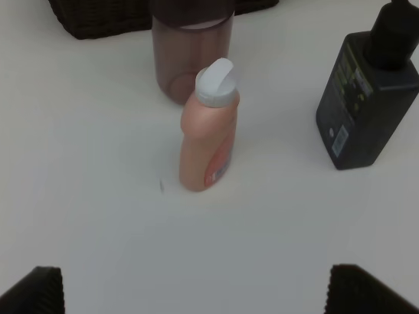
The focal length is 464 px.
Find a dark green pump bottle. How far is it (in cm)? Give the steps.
Position in the image: (371, 95)
Edge pixels: (336, 59), (411, 104)
Apparent size = √((411 - 336)² + (104 - 59)²) = 87 px
Real size ≈ 6.7 cm
Distance = focal length · real size / apparent size = 464 · 6.7 / 87 = 35.7 cm
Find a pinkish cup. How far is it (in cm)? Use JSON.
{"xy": [191, 42], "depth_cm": 36.9}
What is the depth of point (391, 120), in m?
0.350
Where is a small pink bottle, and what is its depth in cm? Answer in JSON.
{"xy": [207, 134], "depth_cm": 32.5}
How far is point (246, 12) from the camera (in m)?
0.527
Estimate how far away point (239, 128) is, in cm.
44.1
